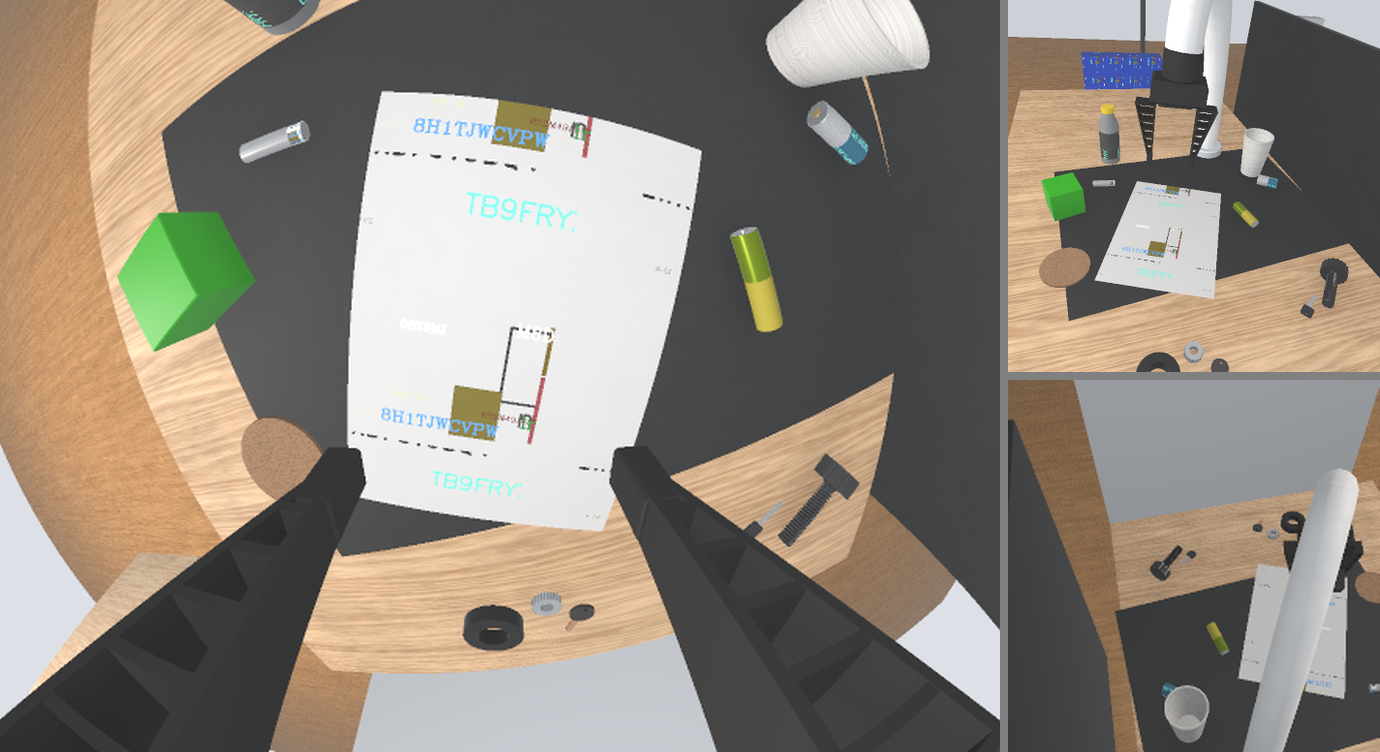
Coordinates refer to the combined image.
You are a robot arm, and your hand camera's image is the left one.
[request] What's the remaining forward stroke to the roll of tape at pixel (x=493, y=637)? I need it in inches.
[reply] 6.2 in.
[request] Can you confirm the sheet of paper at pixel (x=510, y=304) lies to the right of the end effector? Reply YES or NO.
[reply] YES.
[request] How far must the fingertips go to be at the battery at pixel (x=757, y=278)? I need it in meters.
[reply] 0.225 m.
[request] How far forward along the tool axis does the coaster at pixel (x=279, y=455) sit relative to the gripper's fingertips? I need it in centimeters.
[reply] 16.5 cm.
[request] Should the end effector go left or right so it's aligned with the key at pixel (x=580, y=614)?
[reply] Right.
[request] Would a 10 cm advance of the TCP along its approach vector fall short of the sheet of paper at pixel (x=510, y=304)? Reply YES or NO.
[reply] YES.
